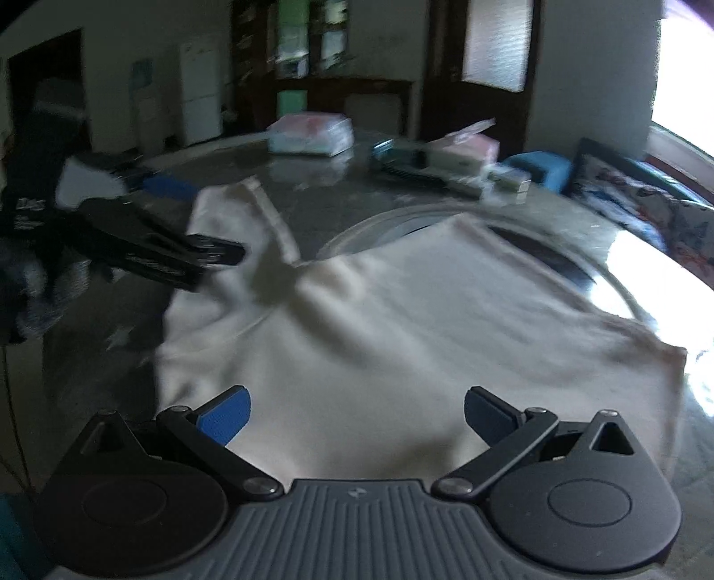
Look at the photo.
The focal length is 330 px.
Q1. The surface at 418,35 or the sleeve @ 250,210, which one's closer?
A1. The sleeve @ 250,210 is in front.

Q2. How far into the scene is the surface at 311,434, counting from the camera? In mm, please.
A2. Depth: 146 mm.

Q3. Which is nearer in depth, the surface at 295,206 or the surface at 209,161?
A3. The surface at 295,206.

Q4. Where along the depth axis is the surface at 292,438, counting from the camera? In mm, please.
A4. Roughly 145 mm.

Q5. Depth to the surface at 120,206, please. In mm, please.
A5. About 162 mm.

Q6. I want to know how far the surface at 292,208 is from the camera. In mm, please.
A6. I'd estimate 350 mm.

